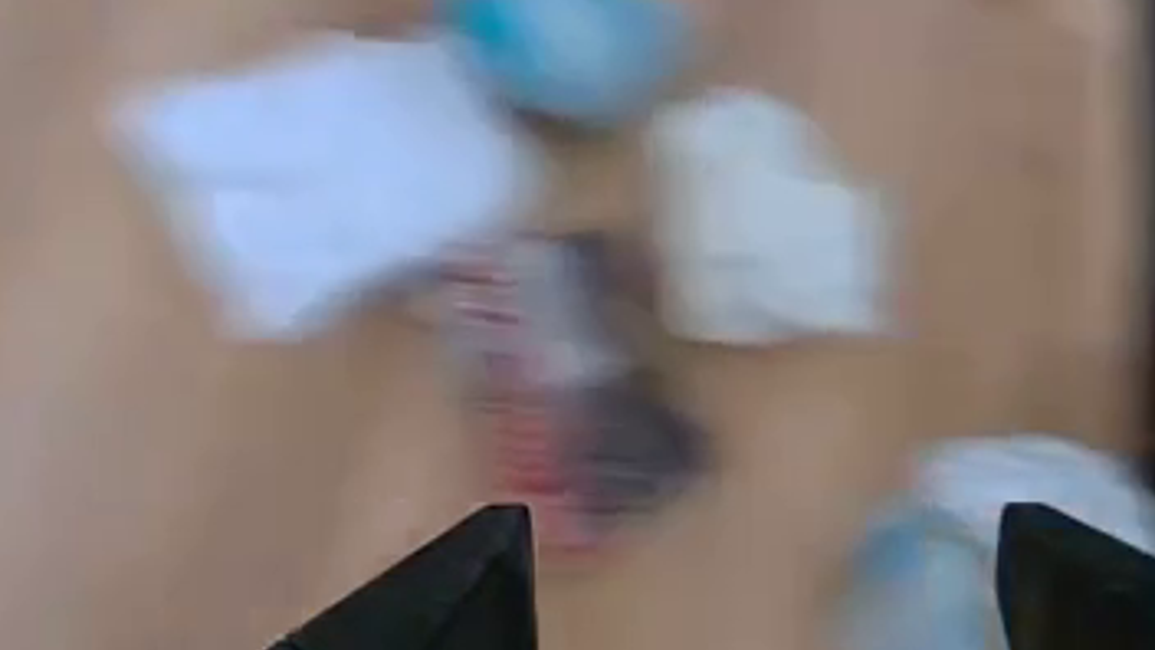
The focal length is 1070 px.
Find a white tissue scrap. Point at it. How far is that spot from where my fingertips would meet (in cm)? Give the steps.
Where the fingertips would meet: at (776, 553), depth ~ 11.0 cm
White tissue scrap: at (769, 224), depth ~ 26.6 cm
Forward = object depth - fingertip depth = 26.6 - 11.0 = 15.6 cm
Right of the fingertips ~ 1.3 cm
Down from the fingertips ~ -5.5 cm
Total distance = sqrt(forward**2 + right**2 + down**2) = sqrt(15.6**2 + 1.3**2 + (-5.5)**2) = 16.6 cm
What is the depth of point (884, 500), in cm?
26.8
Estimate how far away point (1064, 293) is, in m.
0.302
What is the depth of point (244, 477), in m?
0.242
